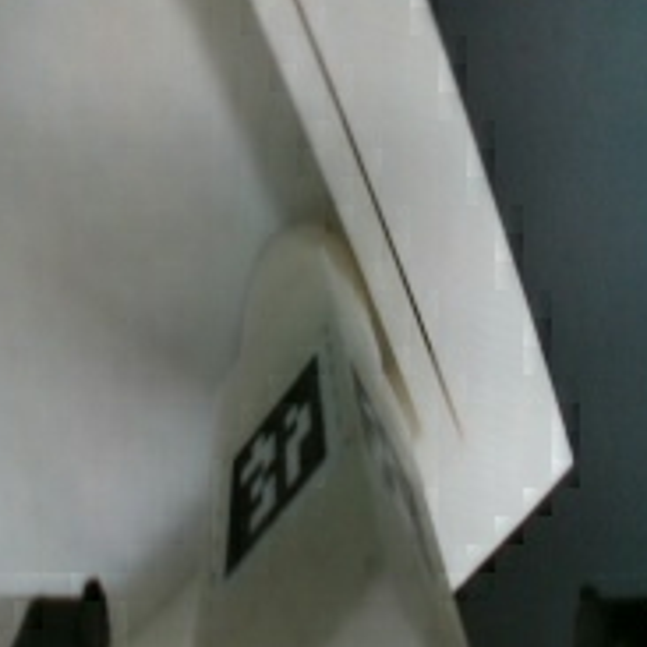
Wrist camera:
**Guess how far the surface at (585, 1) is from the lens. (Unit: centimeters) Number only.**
14.5

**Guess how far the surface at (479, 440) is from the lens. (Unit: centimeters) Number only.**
13.7

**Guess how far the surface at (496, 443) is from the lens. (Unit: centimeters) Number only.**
13.7

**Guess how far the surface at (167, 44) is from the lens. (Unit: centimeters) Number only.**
13.5

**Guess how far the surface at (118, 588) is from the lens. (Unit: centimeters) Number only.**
16.6

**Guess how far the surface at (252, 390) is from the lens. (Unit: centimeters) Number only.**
9.6

